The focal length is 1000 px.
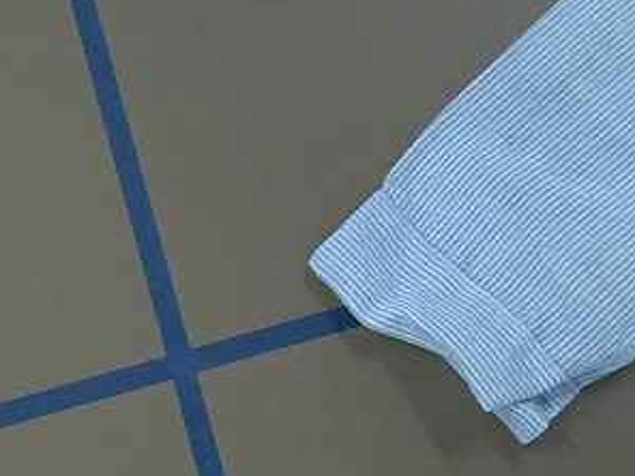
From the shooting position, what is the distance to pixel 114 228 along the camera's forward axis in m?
0.412

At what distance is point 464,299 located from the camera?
0.403m

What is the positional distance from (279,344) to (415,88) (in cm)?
12.2

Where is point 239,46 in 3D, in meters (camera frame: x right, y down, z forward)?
(-0.034, -0.081, 0.433)

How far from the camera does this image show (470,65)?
0.436m

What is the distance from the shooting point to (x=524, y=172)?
420mm

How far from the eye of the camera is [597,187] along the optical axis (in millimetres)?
424

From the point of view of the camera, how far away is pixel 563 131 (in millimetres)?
430

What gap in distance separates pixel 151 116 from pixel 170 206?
0.131 feet

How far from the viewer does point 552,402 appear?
399mm

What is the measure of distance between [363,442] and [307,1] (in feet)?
0.618

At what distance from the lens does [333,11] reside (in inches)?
17.26

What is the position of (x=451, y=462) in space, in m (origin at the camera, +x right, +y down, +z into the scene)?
(0.054, 0.090, 0.396)

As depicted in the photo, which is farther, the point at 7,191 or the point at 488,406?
the point at 7,191

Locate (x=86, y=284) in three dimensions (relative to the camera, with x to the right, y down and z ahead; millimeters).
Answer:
(-95, 19, 406)

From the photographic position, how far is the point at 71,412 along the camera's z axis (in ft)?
1.290

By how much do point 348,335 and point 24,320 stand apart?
0.436ft

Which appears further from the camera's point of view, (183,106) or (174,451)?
(183,106)

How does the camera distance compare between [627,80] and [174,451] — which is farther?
[627,80]

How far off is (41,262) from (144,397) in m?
0.071

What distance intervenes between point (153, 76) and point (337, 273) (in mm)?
116
